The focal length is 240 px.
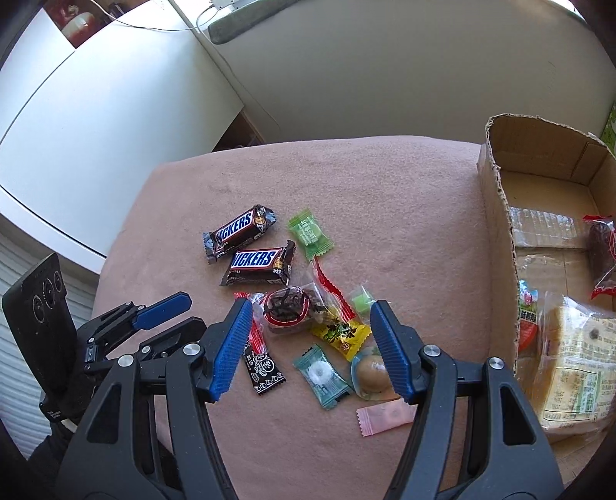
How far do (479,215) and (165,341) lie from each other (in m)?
0.258

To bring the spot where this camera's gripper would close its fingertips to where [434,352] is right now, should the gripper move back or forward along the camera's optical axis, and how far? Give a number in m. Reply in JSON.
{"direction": "back", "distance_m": 0.058}

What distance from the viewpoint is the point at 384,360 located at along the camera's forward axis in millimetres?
88

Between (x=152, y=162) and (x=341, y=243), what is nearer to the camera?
(x=341, y=243)

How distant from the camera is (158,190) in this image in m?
0.381

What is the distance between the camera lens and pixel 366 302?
15.4 cm

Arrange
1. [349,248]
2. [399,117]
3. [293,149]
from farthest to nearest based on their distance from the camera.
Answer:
[399,117]
[293,149]
[349,248]

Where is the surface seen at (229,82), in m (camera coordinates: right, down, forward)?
(-0.255, -0.511, 0.597)

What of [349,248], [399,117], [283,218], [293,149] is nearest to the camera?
[349,248]

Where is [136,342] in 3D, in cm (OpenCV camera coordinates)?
(-23.2, 13.4, 23.4)

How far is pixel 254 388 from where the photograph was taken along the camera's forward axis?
0.161 metres

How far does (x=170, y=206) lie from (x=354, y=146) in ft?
0.955

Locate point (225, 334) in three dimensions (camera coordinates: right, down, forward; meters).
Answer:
(-0.033, 0.036, 0.085)

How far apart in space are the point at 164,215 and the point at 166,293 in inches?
5.63

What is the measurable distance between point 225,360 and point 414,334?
73mm

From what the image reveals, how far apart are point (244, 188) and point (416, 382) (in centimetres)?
26.6

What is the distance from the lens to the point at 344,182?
22.3 centimetres

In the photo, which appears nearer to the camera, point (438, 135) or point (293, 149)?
point (293, 149)

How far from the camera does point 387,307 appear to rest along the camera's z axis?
10.3 cm

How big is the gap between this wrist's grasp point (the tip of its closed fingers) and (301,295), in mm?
31

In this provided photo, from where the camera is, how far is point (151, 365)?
6.5 centimetres

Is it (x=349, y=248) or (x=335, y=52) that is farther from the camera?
(x=335, y=52)

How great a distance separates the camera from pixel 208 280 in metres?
0.235

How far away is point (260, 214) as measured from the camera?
231mm

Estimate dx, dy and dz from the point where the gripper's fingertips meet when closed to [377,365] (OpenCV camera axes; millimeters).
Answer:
(42, 43, 5)

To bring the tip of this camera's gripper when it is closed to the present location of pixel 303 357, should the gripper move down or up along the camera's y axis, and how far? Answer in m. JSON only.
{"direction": "down", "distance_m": 0.051}

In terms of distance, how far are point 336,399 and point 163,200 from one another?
1.293ft
